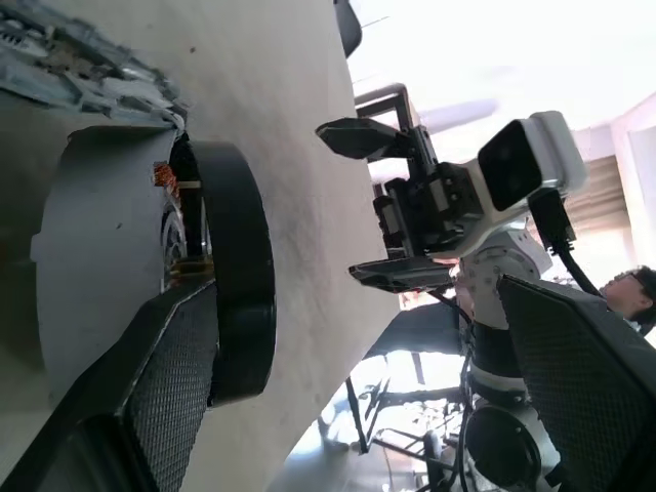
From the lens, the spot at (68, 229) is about 9.6 cm away.
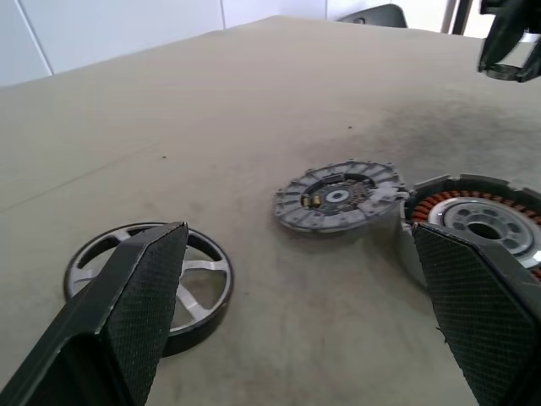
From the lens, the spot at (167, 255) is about 8.7 cm away.
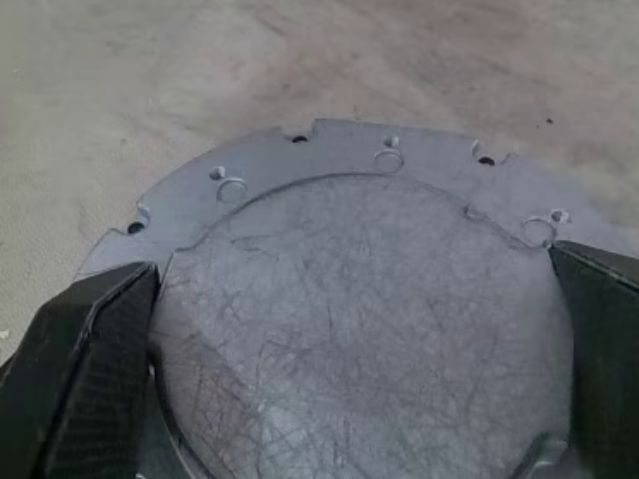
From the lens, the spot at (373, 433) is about 8.9 cm away.
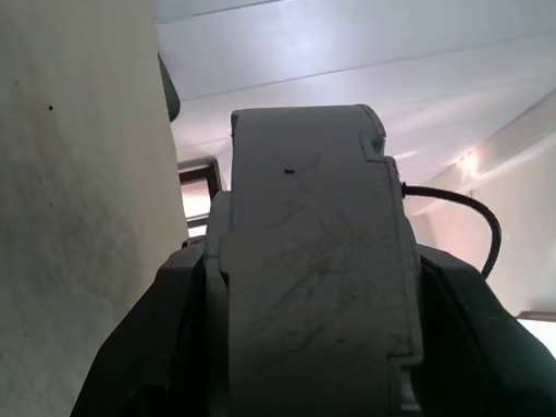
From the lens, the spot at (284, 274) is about 7.2 cm away.
